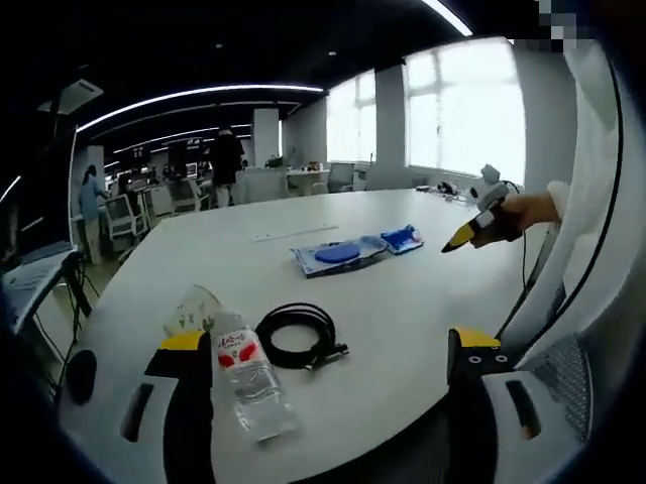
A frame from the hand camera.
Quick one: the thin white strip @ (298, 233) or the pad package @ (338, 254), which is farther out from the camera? thin white strip
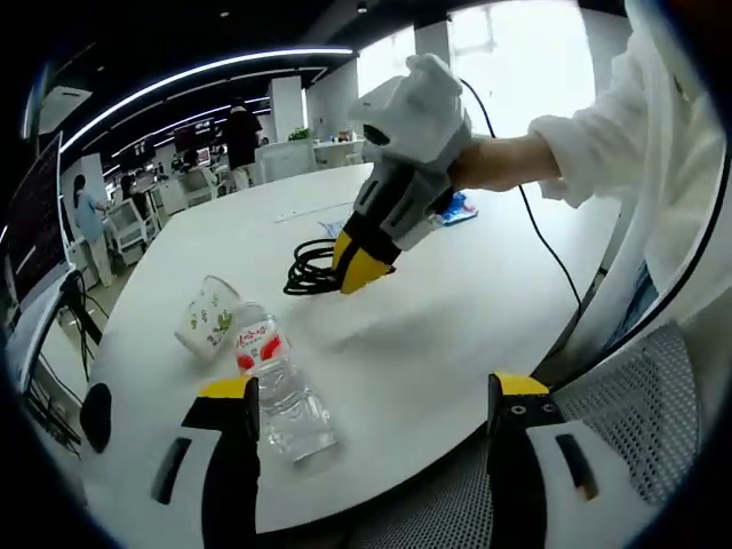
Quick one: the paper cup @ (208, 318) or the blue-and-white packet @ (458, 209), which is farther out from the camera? blue-and-white packet
